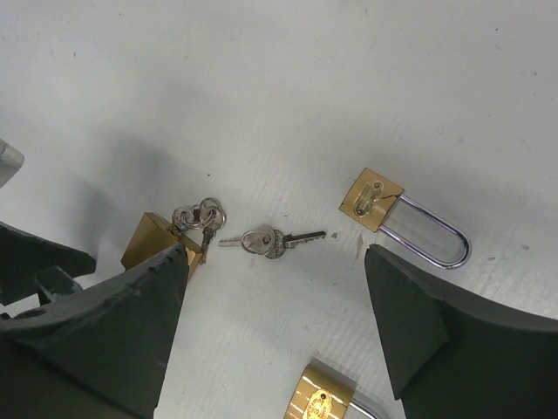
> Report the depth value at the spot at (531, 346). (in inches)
2.1 inches
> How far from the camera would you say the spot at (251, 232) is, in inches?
9.1 inches
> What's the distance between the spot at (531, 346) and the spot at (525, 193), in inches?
6.1 inches
